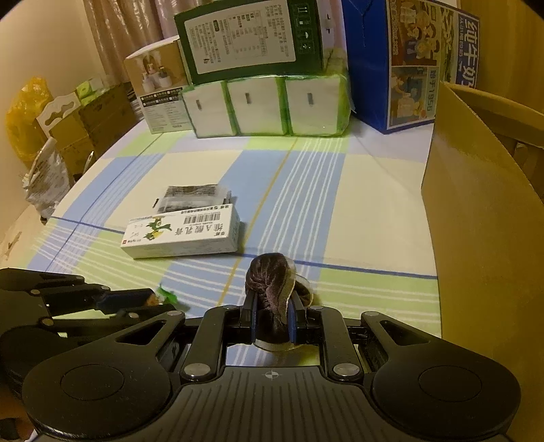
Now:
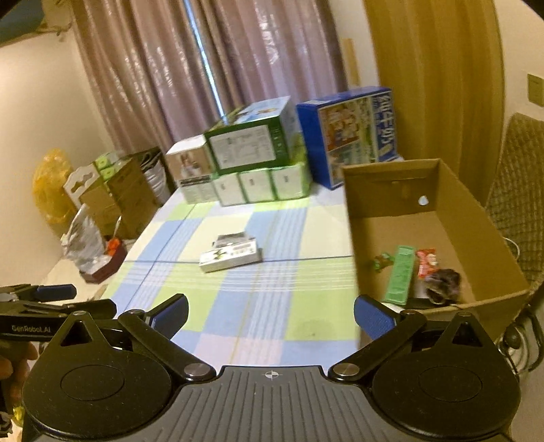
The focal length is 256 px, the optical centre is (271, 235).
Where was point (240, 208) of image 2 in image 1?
[223, 142]
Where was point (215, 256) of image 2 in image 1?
[149, 230]
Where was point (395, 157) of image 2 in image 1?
hidden
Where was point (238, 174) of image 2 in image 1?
[226, 83]
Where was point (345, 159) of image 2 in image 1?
[413, 89]
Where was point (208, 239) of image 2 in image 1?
[156, 193]
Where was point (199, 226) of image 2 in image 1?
[153, 167]
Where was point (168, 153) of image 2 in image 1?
[129, 57]
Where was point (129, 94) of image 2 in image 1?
[126, 16]
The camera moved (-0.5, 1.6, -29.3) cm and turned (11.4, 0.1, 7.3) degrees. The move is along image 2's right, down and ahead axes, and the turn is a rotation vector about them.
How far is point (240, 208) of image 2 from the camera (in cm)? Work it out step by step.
Same point in image 1: (223, 142)
Lens distortion: too large to triangulate
Depth: about 70.0 cm
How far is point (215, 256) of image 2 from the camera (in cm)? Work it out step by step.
Same point in image 1: (149, 230)
Lens distortion: too large to triangulate
Depth: about 53.0 cm
